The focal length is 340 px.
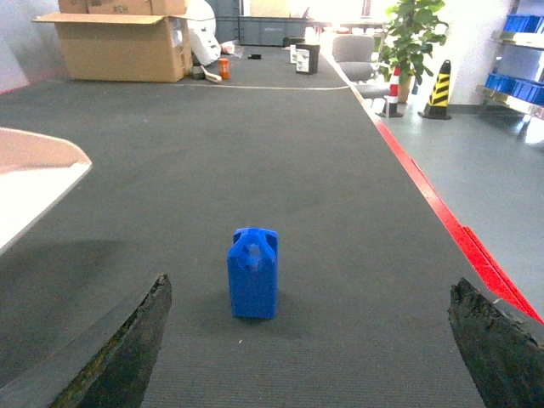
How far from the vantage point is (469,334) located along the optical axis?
89mm

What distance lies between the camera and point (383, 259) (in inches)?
17.50

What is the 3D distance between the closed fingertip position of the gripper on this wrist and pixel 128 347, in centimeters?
5.0

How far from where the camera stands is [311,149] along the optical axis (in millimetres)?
808

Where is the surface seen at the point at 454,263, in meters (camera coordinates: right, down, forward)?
(0.230, 0.070, 0.441)

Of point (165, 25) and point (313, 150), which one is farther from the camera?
point (165, 25)

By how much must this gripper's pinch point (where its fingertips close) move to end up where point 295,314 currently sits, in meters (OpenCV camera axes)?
(0.010, 0.088, 0.259)

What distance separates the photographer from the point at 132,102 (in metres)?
1.143

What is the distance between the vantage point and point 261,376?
30.0cm

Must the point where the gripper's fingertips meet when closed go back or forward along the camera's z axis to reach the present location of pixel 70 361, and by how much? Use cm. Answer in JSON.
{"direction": "back", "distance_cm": 3.6}

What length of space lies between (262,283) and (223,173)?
38.6 centimetres

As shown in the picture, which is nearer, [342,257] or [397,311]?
[397,311]

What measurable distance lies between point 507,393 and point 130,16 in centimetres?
158.2

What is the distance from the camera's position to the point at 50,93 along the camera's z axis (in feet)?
4.083

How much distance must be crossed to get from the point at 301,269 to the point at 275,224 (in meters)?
0.109

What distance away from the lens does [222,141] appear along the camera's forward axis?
835mm

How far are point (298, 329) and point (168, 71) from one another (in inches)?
53.45

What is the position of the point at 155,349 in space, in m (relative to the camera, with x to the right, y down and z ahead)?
(-0.032, 0.037, 0.089)

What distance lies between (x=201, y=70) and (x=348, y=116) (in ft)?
2.660

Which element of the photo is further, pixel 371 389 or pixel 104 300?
pixel 104 300

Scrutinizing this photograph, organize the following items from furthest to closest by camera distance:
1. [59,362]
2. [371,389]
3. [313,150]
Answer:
[313,150] → [371,389] → [59,362]

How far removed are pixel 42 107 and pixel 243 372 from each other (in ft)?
3.782

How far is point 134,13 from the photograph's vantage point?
4.334ft

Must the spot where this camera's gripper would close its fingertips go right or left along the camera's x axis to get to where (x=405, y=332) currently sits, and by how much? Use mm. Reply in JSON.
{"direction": "right", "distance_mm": 119}

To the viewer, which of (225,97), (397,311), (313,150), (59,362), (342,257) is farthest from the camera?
(225,97)

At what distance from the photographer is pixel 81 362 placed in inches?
2.55

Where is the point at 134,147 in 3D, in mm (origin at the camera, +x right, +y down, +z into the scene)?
(-331, -147, 793)
